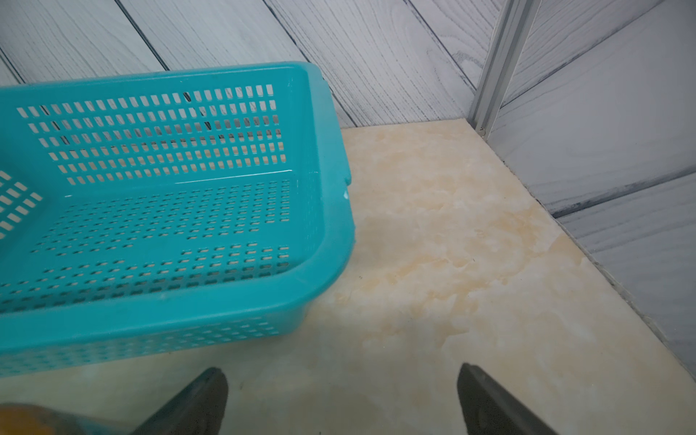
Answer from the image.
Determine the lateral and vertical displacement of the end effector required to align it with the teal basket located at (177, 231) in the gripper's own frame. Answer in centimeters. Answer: Left 16.6 centimeters and down 2.0 centimeters.
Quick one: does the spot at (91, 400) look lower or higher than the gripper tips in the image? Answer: Lower.
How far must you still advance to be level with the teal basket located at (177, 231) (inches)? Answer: 6.0 inches.
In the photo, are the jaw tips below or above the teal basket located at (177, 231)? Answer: Below.
